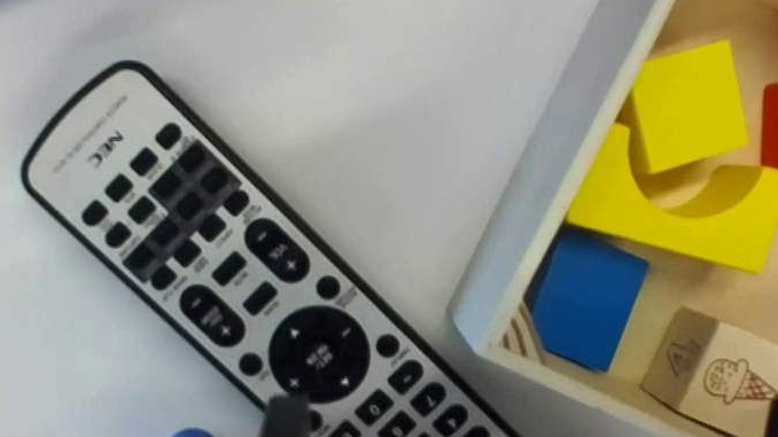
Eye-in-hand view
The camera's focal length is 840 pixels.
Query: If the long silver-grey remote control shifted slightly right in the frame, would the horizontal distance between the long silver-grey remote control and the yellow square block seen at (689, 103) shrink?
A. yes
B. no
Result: A
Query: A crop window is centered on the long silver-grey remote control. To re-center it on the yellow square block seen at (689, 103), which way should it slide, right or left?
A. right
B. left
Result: A
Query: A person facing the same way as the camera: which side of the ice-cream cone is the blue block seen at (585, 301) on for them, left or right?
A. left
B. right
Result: A
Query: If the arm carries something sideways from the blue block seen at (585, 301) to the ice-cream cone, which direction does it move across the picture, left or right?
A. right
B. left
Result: A
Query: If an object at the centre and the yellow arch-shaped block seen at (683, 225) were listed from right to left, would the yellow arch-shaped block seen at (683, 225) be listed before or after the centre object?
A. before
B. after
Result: A
